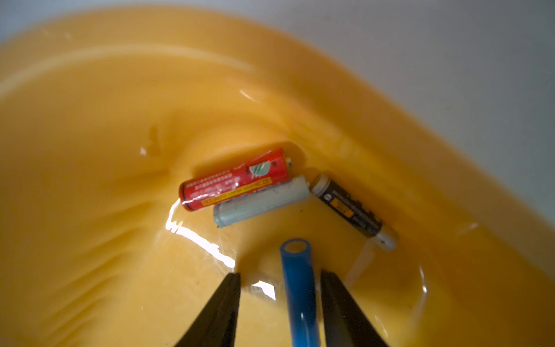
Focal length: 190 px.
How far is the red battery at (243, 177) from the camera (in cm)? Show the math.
True size ≈ 4.7 cm
Edges: (180, 198), (289, 162)
Size in the image = √((289 − 180)² + (198 − 162)²) = 115 px
Depth = focal length × true size / size in the image = 190 × 4.7 / 115 = 7.8 cm
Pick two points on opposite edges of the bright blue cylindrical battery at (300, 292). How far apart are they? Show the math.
True size ≈ 1.2 cm
Edges: (286, 294), (314, 292)
Size in the image = √((314 − 286)² + (294 − 292)²) = 28 px
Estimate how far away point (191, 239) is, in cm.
9.5
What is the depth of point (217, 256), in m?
0.10
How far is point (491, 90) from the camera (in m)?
0.08
